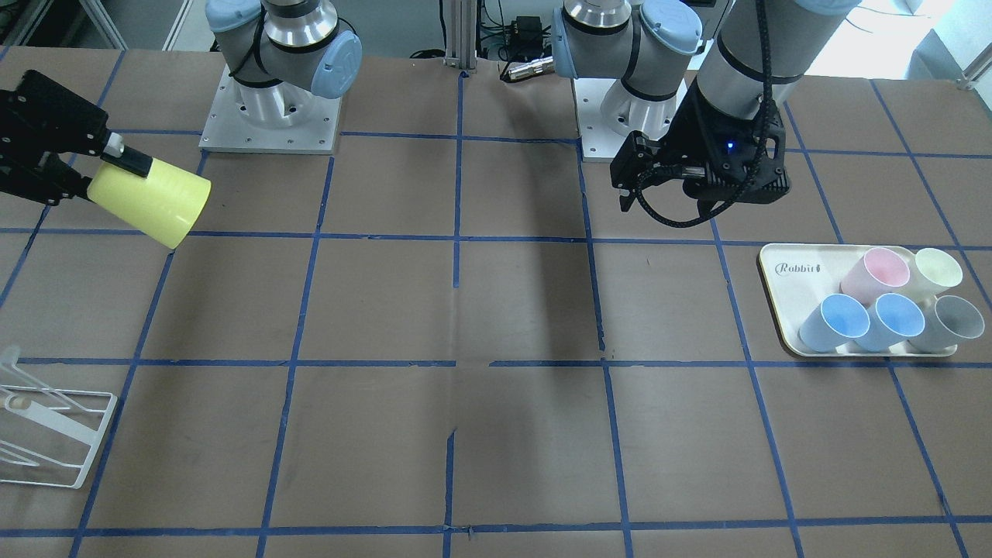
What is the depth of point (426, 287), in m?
0.92
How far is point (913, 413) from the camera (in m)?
0.84
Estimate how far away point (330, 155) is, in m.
1.05
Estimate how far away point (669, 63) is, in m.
0.96
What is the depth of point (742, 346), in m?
0.89
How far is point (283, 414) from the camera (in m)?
0.80
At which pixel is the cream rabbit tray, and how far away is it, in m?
(797, 277), 0.954 m
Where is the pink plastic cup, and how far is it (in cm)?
(880, 272), 92.2 cm
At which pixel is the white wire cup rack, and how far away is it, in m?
(49, 439), 0.758 m
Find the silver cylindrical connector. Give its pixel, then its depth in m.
(539, 67), 1.170 m
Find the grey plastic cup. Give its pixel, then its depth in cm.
(948, 321), 87.9 cm
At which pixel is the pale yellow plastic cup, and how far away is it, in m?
(931, 271), 0.922 m
